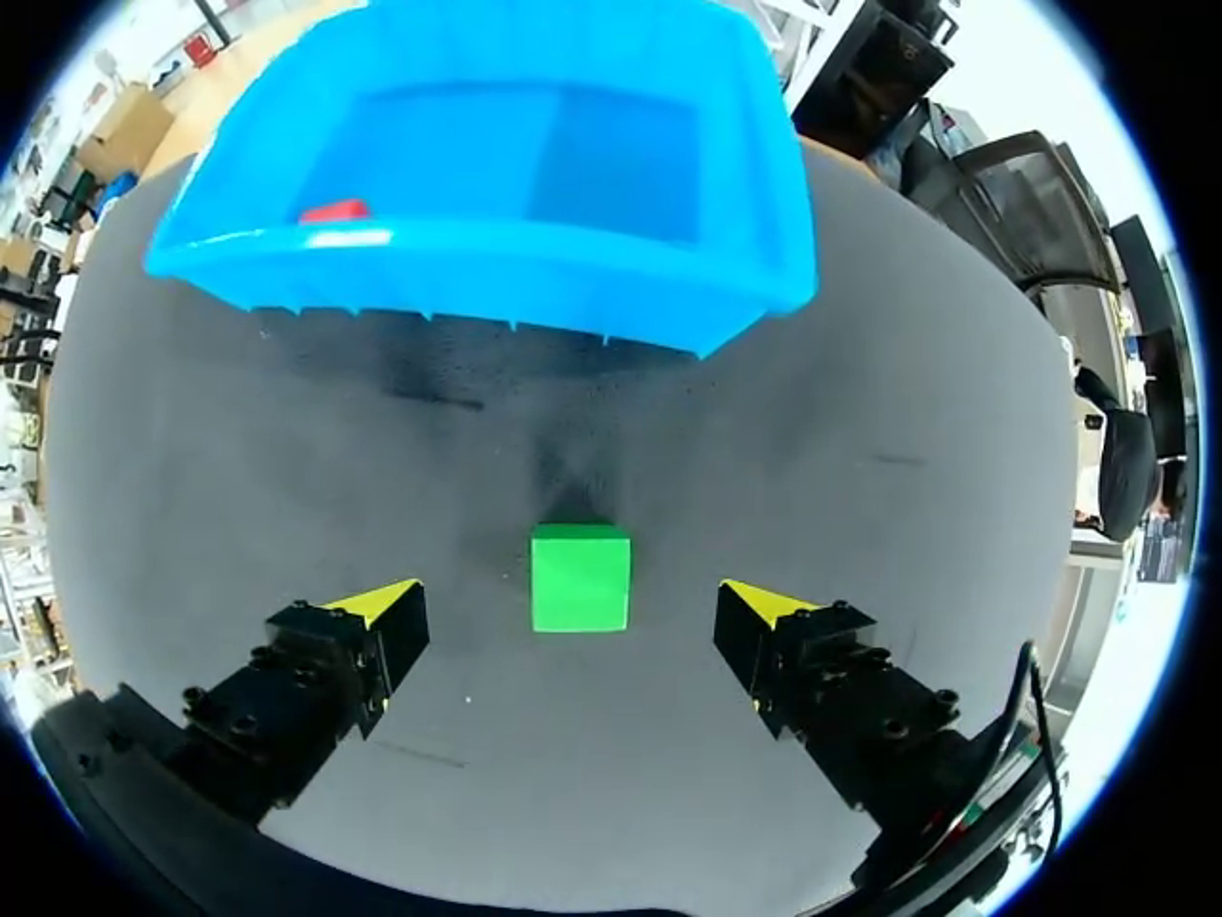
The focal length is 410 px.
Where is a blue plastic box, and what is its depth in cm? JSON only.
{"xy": [562, 163], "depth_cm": 14.7}
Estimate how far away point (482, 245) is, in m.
0.07
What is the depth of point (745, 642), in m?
0.09
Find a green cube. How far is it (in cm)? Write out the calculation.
Pixel: (579, 562)
Opposite edges: (531, 577), (629, 577)
Span in the image = 629 - 531 = 98 px
Actual span ≈ 2.8 cm
Distance from the camera = focal length * actual span / span in the image = 410 * 2.8 / 98 = 11.7 cm
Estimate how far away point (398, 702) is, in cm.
13.0
